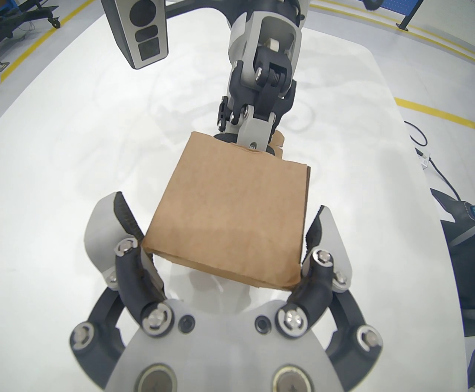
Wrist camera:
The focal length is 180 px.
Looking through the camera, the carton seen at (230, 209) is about 3.8 in away.
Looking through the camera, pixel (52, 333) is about 4.8 in away.
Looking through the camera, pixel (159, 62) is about 10.7 in away.
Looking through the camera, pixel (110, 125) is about 8.3 in away.
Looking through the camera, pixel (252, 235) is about 3.6 in away.
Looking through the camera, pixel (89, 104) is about 8.8 in away.
